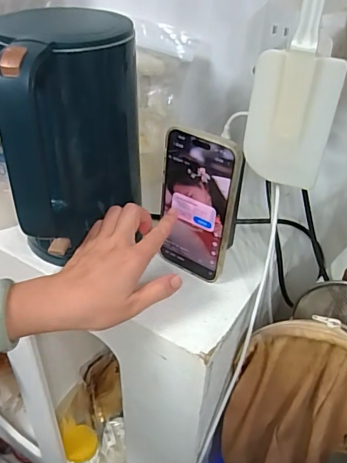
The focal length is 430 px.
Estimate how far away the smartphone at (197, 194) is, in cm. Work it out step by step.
Edges: (211, 134), (191, 273)
Real size across the line of sight ≈ 14.5 cm
Size in pixels = sqrt((211 - 191)^2 + (273 - 134)^2) = 140 px
Depth = focal length * real size / size in pixels = 430 * 14.5 / 140 = 44.5 cm
